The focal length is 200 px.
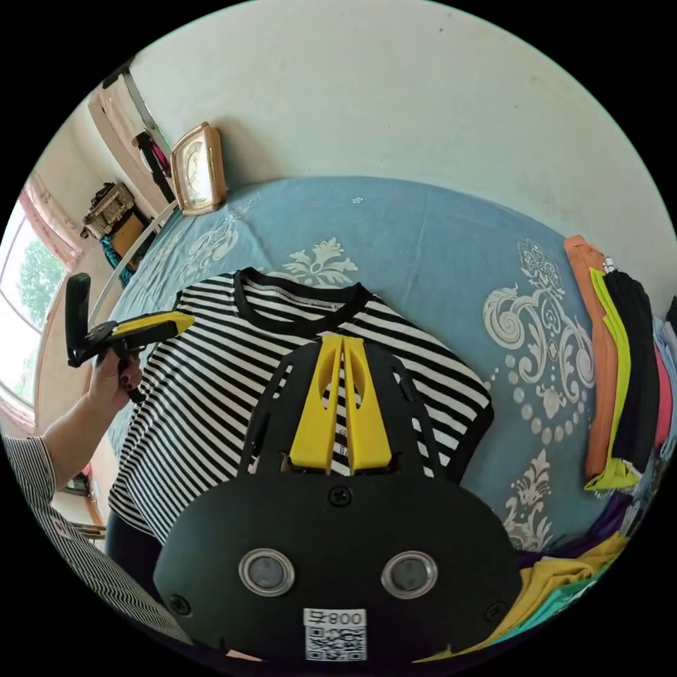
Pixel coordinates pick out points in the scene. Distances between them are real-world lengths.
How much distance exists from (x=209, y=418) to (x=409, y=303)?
0.311 metres

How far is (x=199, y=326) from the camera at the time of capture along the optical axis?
0.988 ft

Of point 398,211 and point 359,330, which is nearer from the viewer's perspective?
point 359,330

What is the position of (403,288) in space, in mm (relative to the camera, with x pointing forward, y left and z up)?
(246, -82, 72)

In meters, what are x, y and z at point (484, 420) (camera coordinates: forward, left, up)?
(0.155, -0.142, -0.076)

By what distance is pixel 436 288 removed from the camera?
23.6cm

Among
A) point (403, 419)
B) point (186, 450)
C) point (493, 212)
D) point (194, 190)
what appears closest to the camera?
point (403, 419)

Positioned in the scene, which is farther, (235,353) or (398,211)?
(398,211)

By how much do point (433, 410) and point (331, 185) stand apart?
50.3 centimetres

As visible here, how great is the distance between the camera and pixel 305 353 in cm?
10.1

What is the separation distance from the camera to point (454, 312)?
0.219m

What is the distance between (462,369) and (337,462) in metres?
0.158

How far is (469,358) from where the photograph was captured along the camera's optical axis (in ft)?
0.641

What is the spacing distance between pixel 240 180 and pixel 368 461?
879 millimetres

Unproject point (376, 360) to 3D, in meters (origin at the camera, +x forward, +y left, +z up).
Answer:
(0.098, -0.018, -0.009)

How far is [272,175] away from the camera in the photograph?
1.586ft

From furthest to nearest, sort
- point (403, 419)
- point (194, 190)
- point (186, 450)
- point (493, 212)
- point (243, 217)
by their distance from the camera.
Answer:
point (194, 190)
point (243, 217)
point (493, 212)
point (186, 450)
point (403, 419)

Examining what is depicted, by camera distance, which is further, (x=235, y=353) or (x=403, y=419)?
(x=235, y=353)

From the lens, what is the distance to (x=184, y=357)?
11.11 inches

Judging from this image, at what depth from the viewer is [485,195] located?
294 millimetres

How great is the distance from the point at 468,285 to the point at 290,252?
0.943 ft

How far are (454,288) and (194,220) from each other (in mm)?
865

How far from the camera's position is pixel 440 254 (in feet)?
0.838
